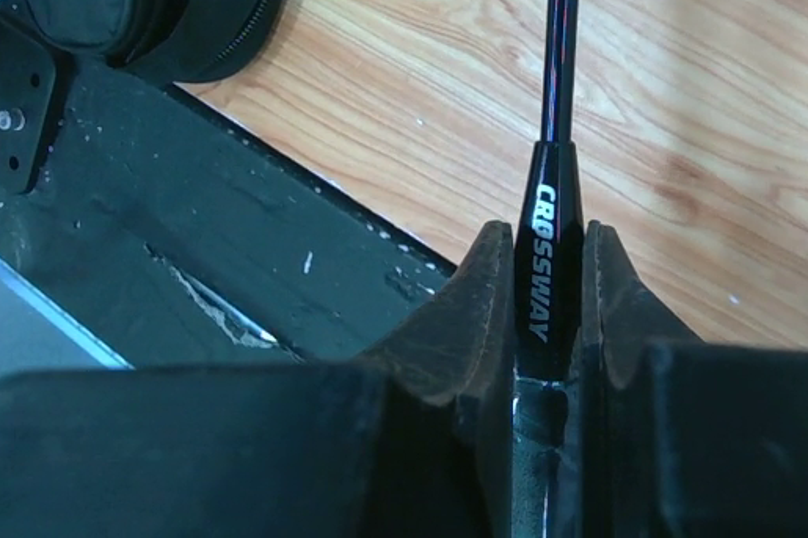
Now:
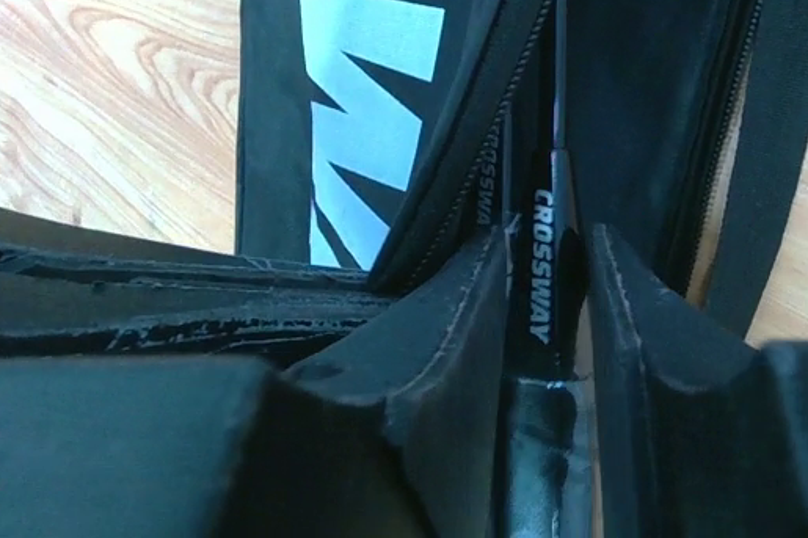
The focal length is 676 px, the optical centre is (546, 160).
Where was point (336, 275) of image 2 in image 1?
moved
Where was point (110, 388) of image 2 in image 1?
on the gripper
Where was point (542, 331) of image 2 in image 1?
moved
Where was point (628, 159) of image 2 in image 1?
out of view
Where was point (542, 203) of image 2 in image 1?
moved
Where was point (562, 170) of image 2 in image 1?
moved
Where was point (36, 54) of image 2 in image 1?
out of view
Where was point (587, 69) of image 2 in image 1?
out of view
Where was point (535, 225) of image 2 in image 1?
moved
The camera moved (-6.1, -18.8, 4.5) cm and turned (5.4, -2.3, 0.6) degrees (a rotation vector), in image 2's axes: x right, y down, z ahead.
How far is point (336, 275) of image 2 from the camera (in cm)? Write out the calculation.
In image 1: it moved, so can't triangulate
Depth by eye: about 12.1 cm
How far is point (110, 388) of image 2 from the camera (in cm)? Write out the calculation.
In image 1: it moves with the camera, so can't triangulate
Depth by eye: about 3.3 cm
